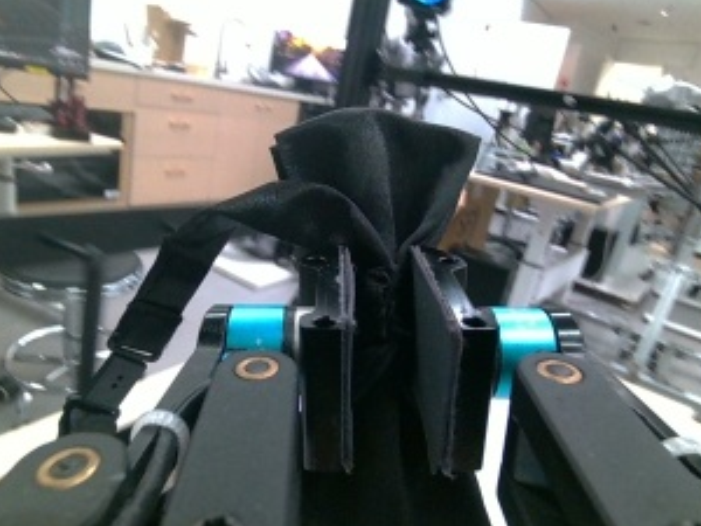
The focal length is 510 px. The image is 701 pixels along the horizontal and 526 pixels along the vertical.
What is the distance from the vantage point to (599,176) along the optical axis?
218.5cm

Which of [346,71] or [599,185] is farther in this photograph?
[599,185]

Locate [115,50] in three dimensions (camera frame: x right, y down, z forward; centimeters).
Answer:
(-123.3, -111.6, 260.5)

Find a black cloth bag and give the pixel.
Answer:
[361,197]

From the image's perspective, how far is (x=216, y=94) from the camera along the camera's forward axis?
9.928 ft

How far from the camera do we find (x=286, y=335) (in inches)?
3.42

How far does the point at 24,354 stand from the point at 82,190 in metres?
1.519

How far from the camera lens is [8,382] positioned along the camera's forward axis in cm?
123.2

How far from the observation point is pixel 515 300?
6.944ft

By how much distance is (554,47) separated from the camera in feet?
12.048

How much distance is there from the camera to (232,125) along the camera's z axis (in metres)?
3.205

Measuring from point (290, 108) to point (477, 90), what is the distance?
2.525 meters

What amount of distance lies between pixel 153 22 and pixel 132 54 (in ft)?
1.119

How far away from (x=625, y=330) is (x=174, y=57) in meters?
2.968

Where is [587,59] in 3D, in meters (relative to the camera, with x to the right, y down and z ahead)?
(1.943, -1.670, 4.237)

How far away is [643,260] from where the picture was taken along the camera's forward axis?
131.59 inches

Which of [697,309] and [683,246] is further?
[697,309]

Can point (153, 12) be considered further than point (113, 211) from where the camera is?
Yes
